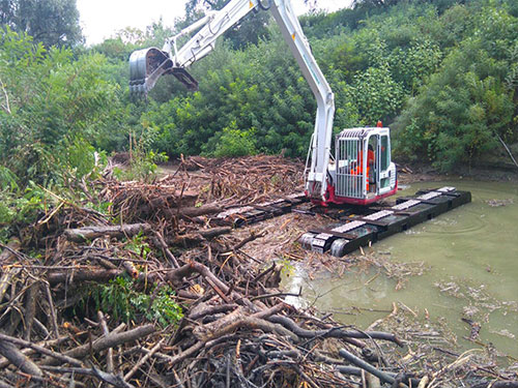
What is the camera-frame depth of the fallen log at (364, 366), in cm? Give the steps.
Edges: (339, 351), (394, 382)
Actual size parallel to the image plane ~ 43.8 cm
Apparent size = sqrt((394 - 339)**2 + (382 - 351)**2) = 63 px
Focal length ~ 430 px
Distance from the camera = focal length * actual size / apparent size = 430 * 43.8 / 63 = 299.0 cm
